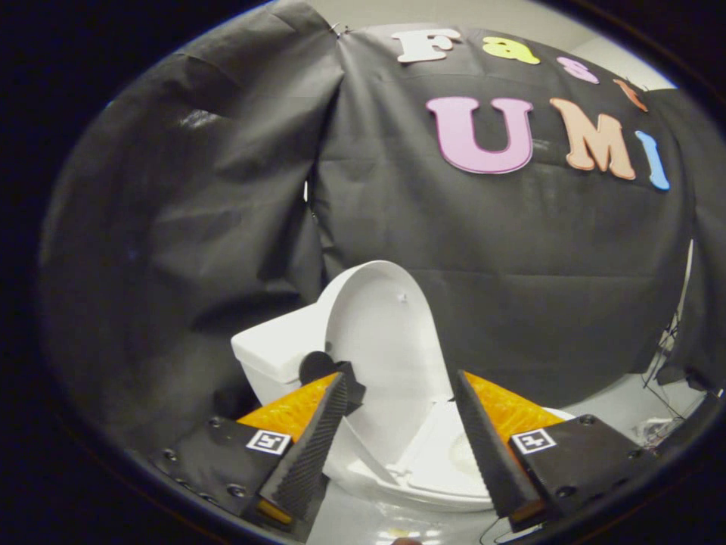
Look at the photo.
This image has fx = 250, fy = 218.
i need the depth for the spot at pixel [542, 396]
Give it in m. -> 0.601 m.
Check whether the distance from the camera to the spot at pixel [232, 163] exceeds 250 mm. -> Yes.
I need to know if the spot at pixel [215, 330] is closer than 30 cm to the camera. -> No.
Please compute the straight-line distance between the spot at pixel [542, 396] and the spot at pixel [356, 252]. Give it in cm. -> 86.7 cm.
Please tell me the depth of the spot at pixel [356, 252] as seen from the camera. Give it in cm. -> 71.7 cm.
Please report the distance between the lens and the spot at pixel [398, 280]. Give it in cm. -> 44.3 cm.
